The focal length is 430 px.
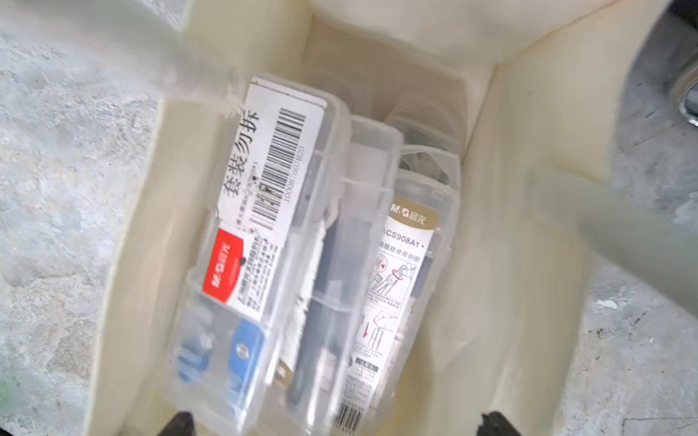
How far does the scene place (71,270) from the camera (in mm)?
277

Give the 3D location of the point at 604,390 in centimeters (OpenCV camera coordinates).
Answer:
(15.1, 9.5, 26.8)

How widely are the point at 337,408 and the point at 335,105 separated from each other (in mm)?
119

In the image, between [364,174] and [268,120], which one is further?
[364,174]

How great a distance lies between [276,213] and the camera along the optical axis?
5.68 inches

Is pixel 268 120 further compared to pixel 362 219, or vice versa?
pixel 362 219

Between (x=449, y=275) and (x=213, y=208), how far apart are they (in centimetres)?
11.0

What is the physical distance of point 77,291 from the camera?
0.278m

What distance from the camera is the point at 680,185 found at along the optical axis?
0.248 metres

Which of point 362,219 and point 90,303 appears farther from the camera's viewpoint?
point 90,303

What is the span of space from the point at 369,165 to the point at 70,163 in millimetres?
214

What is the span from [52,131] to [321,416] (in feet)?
0.768

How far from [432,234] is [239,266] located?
8.3 centimetres

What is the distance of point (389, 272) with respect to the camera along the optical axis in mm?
185

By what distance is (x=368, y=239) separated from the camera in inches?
6.60

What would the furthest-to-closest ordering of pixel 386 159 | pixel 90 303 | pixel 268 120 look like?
pixel 90 303
pixel 386 159
pixel 268 120

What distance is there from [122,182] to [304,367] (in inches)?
6.83

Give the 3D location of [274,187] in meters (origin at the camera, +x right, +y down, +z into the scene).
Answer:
(-0.025, -0.010, 0.143)

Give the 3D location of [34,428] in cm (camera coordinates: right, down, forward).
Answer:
(-22.1, 13.8, 29.5)

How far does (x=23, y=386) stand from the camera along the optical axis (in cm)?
29.1

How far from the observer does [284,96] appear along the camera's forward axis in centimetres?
14.0

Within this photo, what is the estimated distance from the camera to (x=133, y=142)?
261 mm

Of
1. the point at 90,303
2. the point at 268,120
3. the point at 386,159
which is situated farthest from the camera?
the point at 90,303
